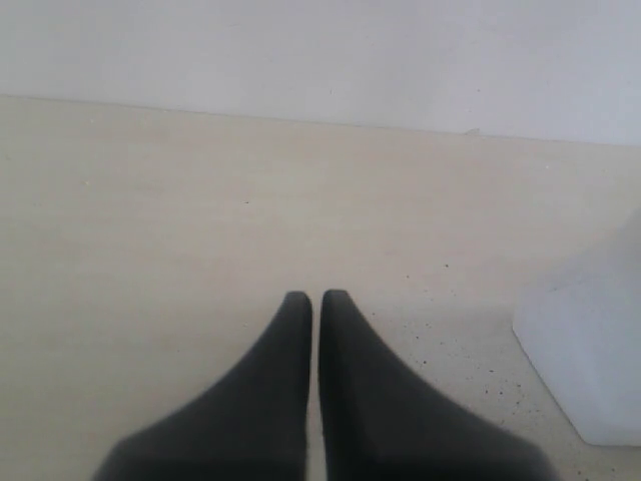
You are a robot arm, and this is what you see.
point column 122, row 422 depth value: 11 inches
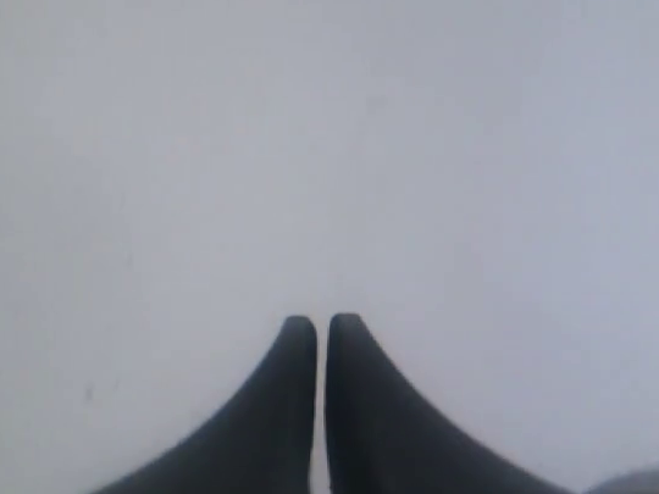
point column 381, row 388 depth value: 3 inches
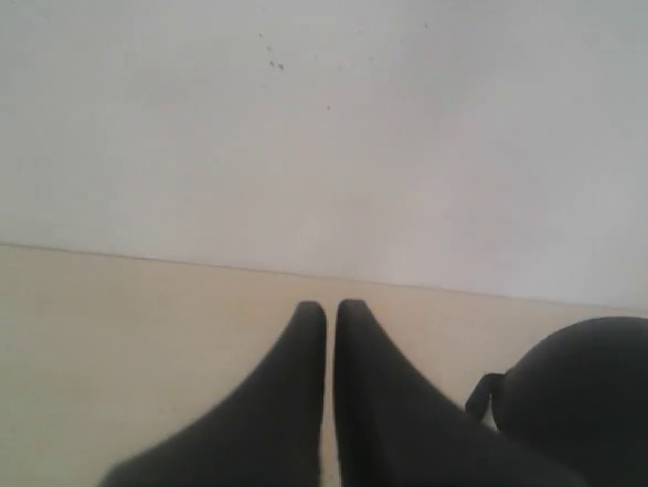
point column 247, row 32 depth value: 21 inches
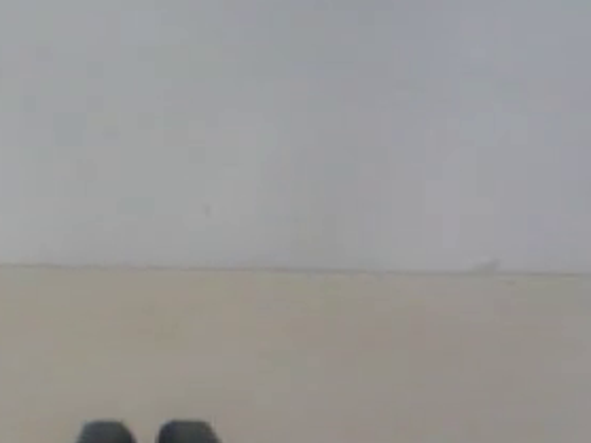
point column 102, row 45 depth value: 26 inches
